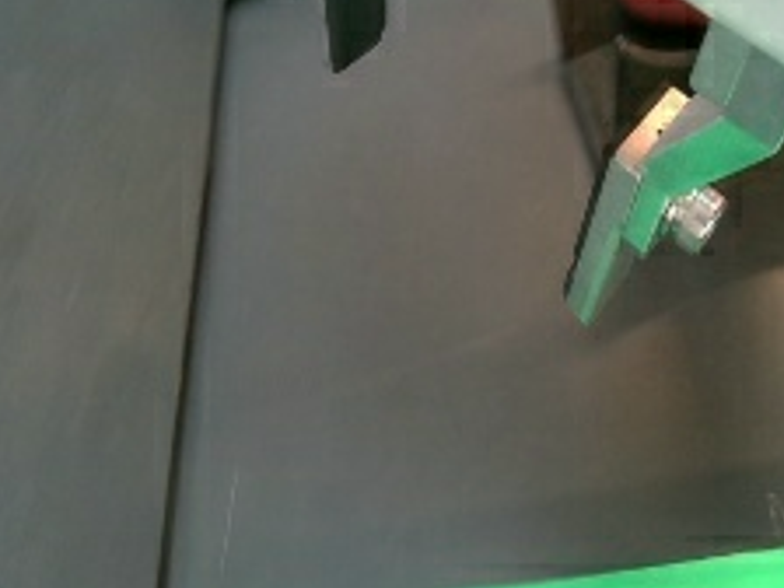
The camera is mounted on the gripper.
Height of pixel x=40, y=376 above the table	0.05 meters
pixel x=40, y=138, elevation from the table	0.07 meters
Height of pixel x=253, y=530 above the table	0.00 meters
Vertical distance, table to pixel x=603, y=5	0.02 meters
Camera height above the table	0.21 meters
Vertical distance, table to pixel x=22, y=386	0.05 meters
